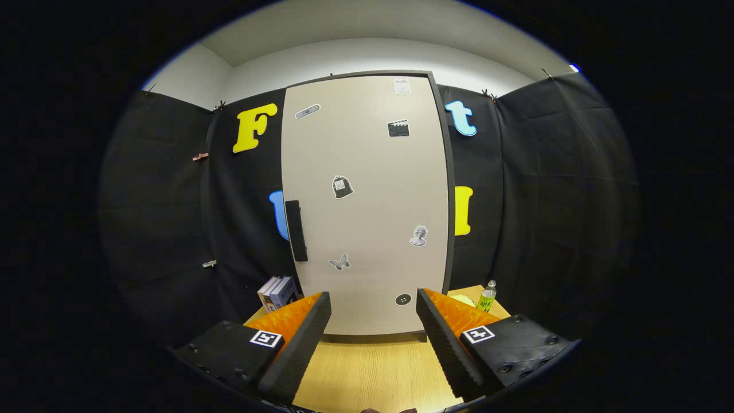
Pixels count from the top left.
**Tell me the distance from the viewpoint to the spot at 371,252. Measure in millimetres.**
The depth is 409mm.

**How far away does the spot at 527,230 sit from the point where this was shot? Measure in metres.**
Roughly 0.73m from the viewpoint.

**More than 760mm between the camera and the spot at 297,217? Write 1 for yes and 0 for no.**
0

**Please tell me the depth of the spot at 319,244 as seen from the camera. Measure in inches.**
It's roughly 16in from the lens.

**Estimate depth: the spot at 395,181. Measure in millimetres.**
Its depth is about 379mm.

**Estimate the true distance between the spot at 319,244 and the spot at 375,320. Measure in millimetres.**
Roughly 291mm.

